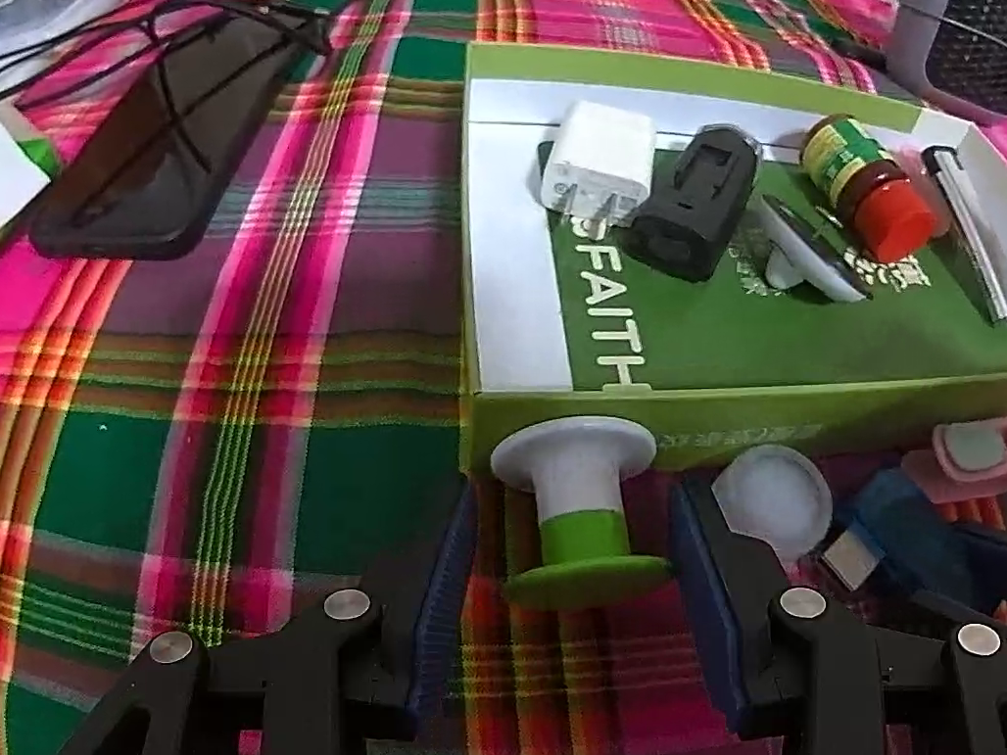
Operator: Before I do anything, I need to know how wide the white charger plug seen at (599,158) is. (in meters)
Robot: 0.033 meters
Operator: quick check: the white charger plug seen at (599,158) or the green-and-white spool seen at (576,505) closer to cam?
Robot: the green-and-white spool
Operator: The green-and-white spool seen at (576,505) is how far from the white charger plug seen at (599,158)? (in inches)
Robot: 4.4 inches
